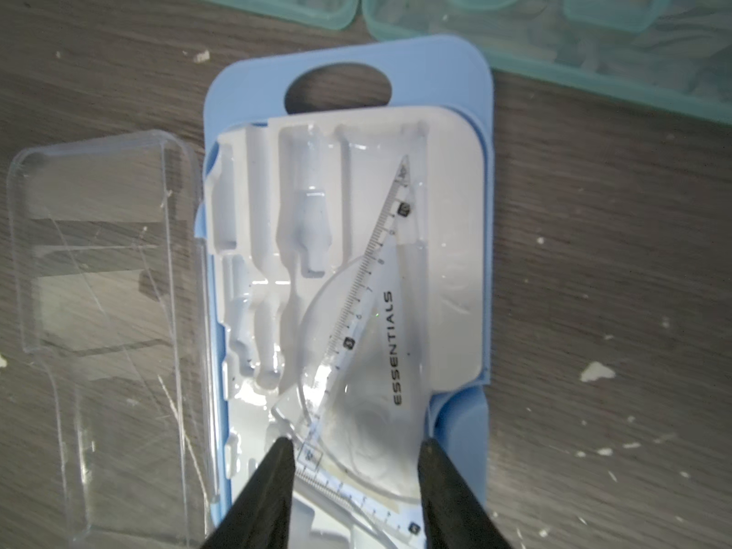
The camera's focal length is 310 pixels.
1. Where along the depth axis is the spot at (598, 440), counting from the camera? (in cm) Return JSON.
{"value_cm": 11.3}
2. How far does the camera sit from the spot at (360, 189)? (in cm) Return JSON.
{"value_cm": 10.3}
3. What's the straight distance from the spot at (134, 465) over to the spot at (372, 59)? (in cm) Return JSON.
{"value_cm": 19.9}
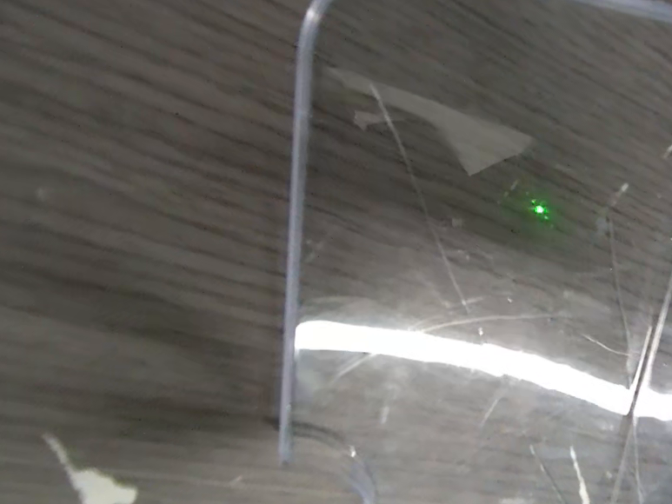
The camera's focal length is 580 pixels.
4. Where along the depth axis is the spot at (392, 127), counting from the camera? (in cm) Return JSON.
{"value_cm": 10.3}
5. How far does the camera sit from the spot at (136, 231)? (in cm) Return JSON.
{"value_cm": 10.6}
6. What's the straight distance from the spot at (136, 231) over to the spot at (455, 389)? (in cm) Return JSON.
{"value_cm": 6.5}
